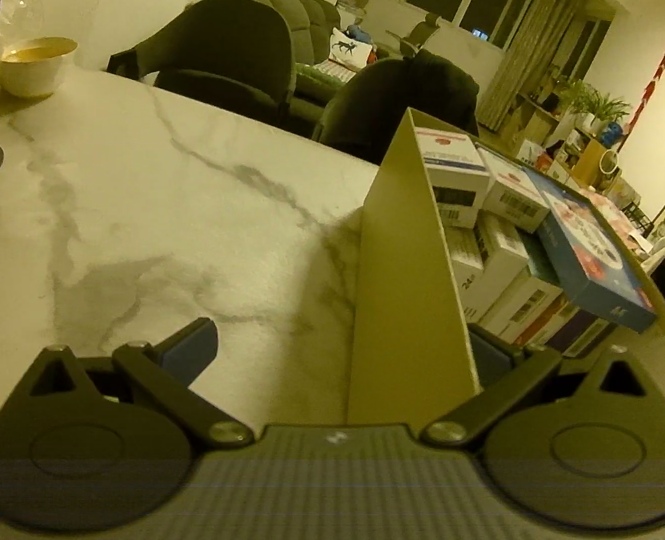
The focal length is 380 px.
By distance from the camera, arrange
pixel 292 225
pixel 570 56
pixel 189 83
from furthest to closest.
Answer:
1. pixel 570 56
2. pixel 189 83
3. pixel 292 225

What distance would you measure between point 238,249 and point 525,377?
232 millimetres

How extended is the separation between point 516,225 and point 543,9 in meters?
5.087

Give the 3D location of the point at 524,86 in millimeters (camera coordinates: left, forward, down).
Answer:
(-2595, 4077, -2401)

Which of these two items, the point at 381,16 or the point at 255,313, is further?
the point at 381,16

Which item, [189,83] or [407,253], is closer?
[407,253]

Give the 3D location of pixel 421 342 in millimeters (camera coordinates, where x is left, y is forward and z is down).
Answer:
(-35, 143, 29)

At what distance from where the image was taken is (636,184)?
7.343ft

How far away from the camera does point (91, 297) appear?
0.195 m

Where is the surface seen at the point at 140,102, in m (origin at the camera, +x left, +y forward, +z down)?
(0.238, 0.381, -0.201)

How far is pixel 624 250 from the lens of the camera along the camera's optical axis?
0.912ft

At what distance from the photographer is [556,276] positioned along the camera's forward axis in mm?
252

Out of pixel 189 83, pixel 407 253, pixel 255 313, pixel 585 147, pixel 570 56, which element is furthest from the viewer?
pixel 570 56

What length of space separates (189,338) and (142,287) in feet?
0.435

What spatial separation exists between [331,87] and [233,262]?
999 mm

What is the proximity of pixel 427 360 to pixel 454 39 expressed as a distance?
5.060 metres

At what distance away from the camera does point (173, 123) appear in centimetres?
36.9

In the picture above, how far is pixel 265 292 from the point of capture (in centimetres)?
25.3

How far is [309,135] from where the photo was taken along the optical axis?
1048mm

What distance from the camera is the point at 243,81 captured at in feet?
3.325

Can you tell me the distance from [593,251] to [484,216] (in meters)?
0.099

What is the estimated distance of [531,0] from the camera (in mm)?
3345

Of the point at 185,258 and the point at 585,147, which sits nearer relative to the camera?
the point at 185,258
